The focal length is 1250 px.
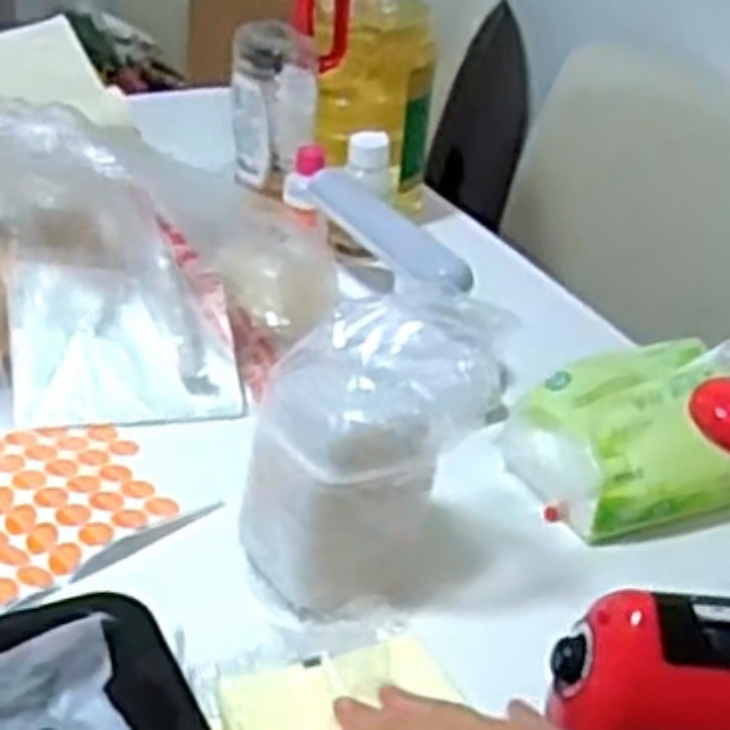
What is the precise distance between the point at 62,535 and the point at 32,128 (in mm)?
252

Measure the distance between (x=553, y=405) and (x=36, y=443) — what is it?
29.8cm

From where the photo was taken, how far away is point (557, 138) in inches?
44.74

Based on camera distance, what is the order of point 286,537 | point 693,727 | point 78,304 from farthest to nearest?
1. point 78,304
2. point 286,537
3. point 693,727

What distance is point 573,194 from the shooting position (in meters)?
1.135

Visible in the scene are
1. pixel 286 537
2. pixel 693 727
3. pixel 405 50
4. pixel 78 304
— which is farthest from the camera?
pixel 405 50

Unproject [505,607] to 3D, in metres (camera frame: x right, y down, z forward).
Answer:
(0.075, 0.129, 0.664)

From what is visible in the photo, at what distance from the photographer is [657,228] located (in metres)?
1.082

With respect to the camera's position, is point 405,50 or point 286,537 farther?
point 405,50

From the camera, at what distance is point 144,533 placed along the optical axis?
0.663 meters

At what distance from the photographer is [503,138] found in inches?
54.38

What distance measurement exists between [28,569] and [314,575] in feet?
0.497

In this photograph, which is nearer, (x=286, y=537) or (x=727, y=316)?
(x=286, y=537)

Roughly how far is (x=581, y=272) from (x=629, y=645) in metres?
0.643

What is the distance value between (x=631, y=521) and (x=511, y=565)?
7.1 cm

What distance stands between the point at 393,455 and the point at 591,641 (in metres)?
0.120

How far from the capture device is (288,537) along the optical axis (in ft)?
2.028

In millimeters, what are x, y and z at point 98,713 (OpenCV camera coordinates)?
(-122, 159, 551)

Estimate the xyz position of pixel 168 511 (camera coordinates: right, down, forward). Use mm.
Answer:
(-108, 81, 681)

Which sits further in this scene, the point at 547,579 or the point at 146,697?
the point at 547,579

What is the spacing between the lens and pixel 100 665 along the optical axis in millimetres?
564

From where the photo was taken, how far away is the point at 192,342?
2.543 ft

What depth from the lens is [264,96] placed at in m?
0.916
